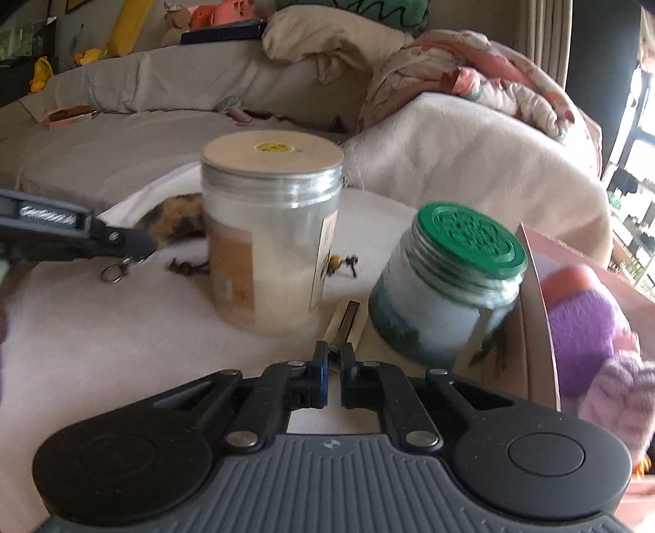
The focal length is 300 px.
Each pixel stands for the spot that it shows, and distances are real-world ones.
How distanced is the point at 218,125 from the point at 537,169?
76.0 cm

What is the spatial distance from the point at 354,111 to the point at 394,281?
0.778 m

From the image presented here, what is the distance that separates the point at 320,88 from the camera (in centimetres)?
76.7

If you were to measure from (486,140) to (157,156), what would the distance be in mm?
603

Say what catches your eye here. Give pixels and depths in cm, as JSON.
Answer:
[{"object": "jar", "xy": [272, 230], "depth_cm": 13.1}]

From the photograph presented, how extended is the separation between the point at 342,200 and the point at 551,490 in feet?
0.987

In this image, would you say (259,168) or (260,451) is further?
(259,168)

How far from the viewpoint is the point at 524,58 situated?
329 mm

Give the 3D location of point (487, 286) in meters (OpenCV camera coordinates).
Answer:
(0.073, 0.004, 0.129)

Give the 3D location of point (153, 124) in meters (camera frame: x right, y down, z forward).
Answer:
(-0.533, -0.457, 0.717)

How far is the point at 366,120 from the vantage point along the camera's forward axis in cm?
58.9

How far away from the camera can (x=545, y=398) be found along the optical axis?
9.5cm

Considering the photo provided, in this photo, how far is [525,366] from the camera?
12.1cm

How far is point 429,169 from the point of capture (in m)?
0.285

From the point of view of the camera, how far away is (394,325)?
6.23 inches

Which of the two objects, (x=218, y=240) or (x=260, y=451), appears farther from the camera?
(x=218, y=240)

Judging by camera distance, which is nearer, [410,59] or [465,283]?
[465,283]

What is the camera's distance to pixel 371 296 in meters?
0.183
